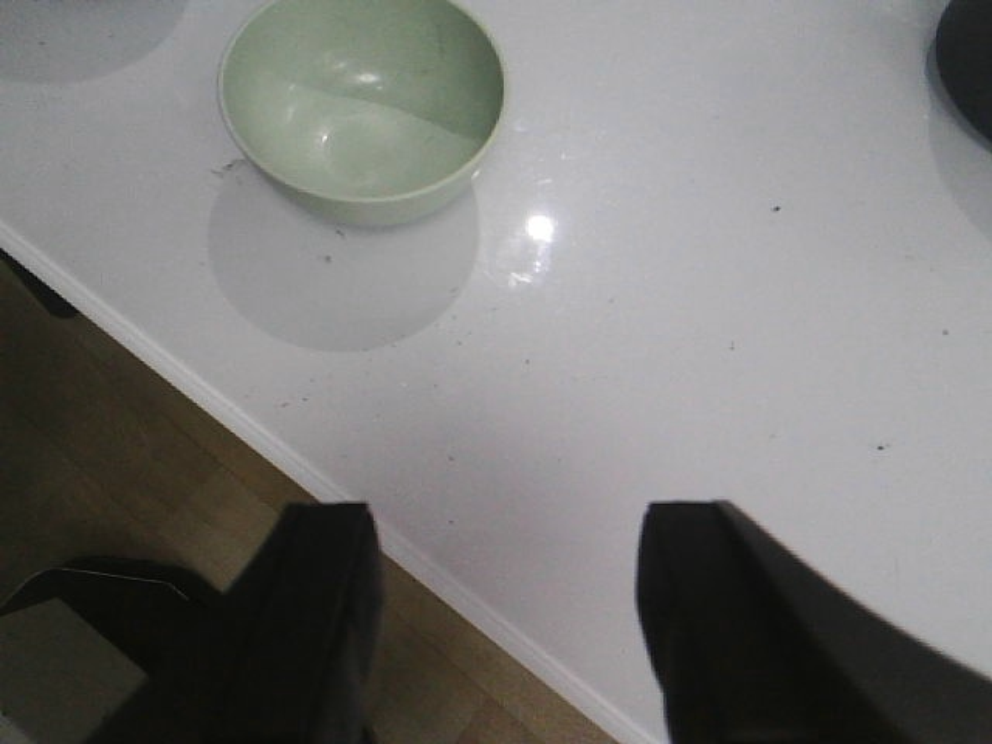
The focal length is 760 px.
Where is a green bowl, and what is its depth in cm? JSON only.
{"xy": [363, 101], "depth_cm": 42.4}
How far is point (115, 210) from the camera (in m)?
0.386
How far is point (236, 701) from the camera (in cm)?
7.4
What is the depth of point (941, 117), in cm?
46.1
